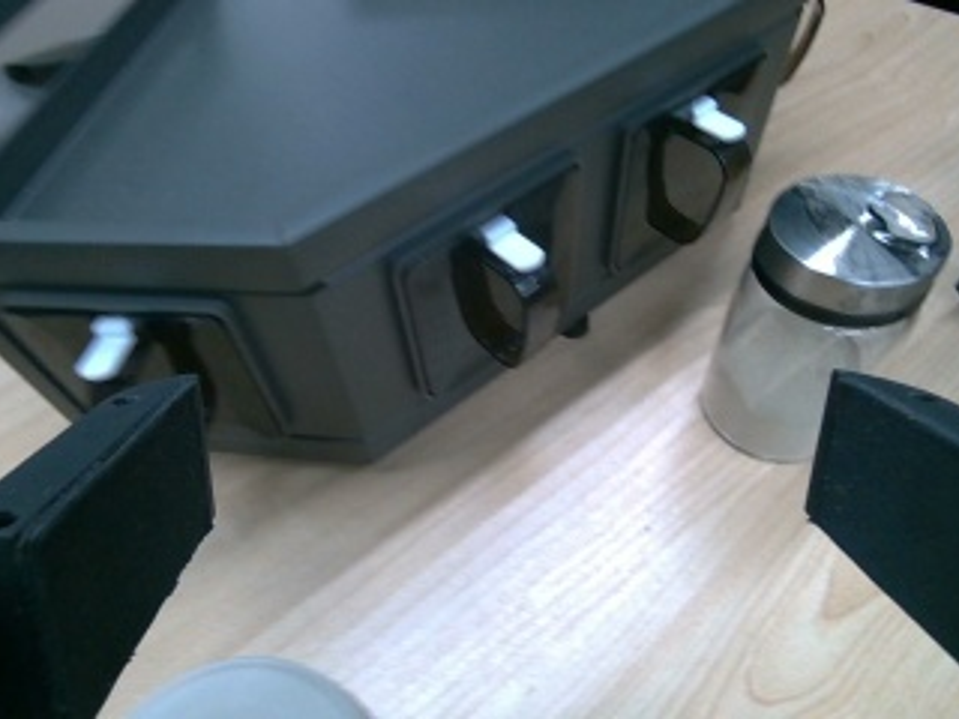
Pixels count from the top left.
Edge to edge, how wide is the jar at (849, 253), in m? 0.052 m.
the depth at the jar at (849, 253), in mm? 206 mm.
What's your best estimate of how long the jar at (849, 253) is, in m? 0.109 m.
